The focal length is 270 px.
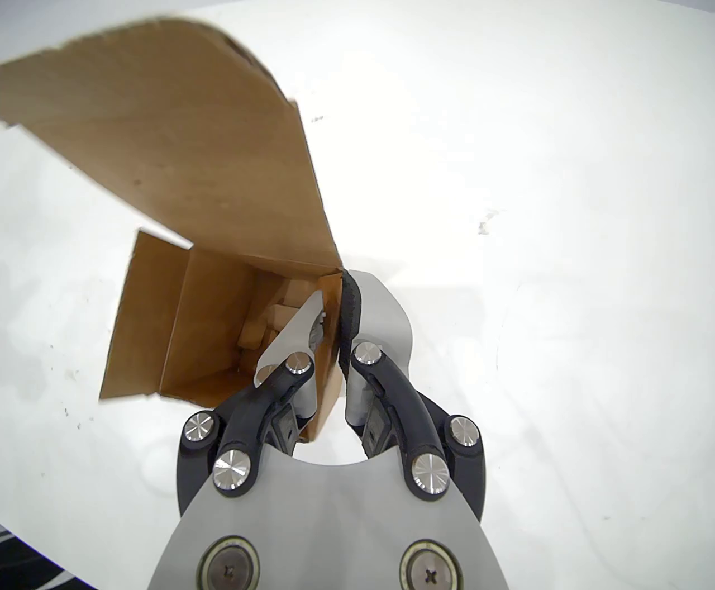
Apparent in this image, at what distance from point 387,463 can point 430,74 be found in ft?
0.904

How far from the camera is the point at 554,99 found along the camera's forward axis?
19.2 cm

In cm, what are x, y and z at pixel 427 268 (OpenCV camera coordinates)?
(6.0, -1.5, 19.5)

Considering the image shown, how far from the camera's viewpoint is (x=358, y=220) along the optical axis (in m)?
0.209

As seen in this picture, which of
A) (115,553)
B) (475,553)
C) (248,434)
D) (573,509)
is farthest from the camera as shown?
(115,553)

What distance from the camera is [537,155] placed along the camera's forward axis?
0.190 m

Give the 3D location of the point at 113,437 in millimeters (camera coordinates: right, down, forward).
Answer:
(-198, 127, 220)

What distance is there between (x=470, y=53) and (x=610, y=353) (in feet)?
0.841

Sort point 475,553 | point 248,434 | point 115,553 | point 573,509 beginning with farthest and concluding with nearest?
point 115,553 → point 573,509 → point 248,434 → point 475,553

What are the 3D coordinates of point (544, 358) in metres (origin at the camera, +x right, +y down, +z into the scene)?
(0.136, 0.047, 0.174)

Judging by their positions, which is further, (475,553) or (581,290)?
(581,290)

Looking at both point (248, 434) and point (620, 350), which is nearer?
point (248, 434)

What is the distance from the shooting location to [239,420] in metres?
0.070

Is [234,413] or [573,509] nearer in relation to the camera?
[234,413]

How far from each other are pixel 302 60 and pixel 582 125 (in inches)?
9.58

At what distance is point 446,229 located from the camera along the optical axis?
0.196m

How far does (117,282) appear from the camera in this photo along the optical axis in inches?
9.40

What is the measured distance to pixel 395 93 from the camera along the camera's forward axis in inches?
8.53

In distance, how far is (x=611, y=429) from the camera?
160 millimetres

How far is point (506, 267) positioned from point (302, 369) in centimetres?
16.8

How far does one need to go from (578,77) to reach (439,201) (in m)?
0.159

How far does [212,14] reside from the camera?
263 mm

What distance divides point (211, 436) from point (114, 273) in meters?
0.251
